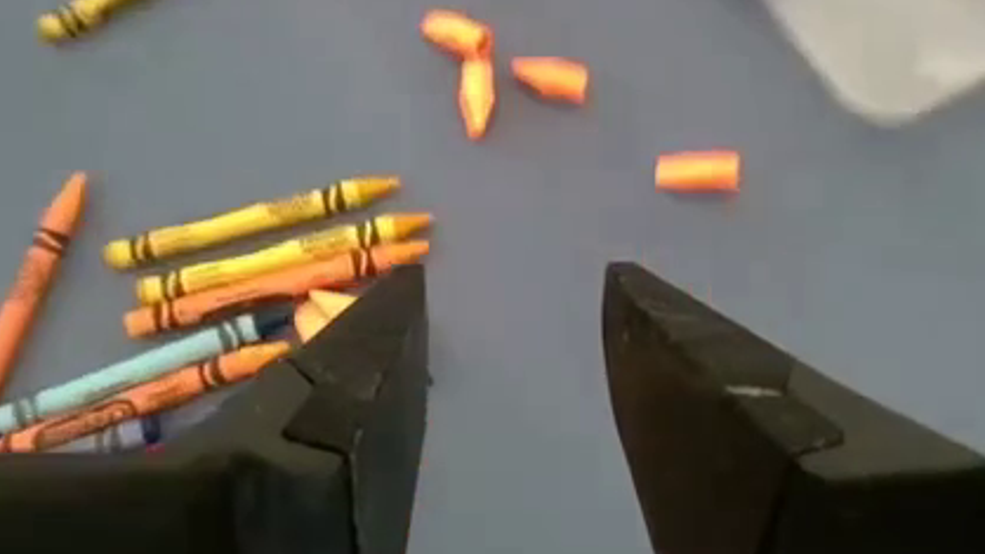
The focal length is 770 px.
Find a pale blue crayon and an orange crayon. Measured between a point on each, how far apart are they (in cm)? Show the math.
Pale blue crayon: pixel (241, 331), depth ≈ 22.7 cm
Orange crayon: pixel (357, 265), depth ≈ 23.2 cm
Offset across the image ≈ 3.8 cm
Depth offset = 23.2 − 22.7 = 0.5 cm
Total distance = √(offset across the image² + depth offset²) = √(3.8² + 0.5²) = 3.8 cm
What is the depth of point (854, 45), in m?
0.254
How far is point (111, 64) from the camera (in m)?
0.264
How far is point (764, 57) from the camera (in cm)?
25.9
